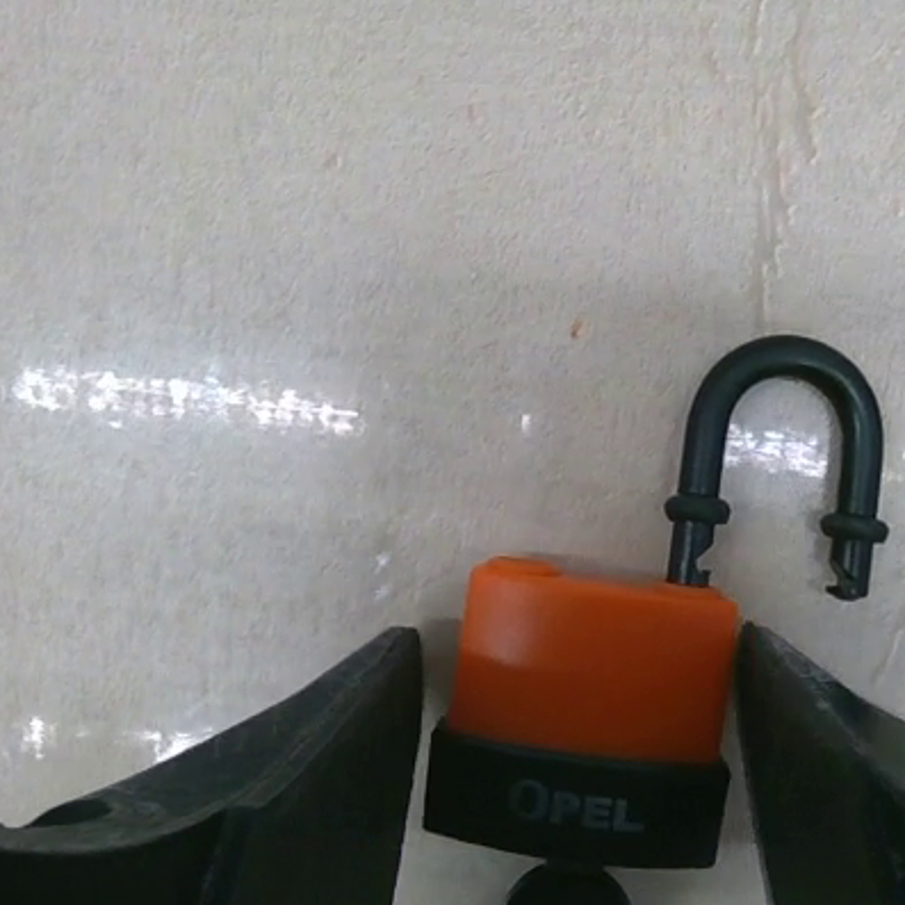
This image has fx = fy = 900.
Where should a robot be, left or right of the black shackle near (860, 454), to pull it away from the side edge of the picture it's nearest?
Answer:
left
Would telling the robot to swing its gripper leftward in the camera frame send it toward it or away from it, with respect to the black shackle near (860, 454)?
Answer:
away from it
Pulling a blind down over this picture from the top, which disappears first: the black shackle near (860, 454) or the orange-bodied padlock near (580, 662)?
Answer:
the black shackle
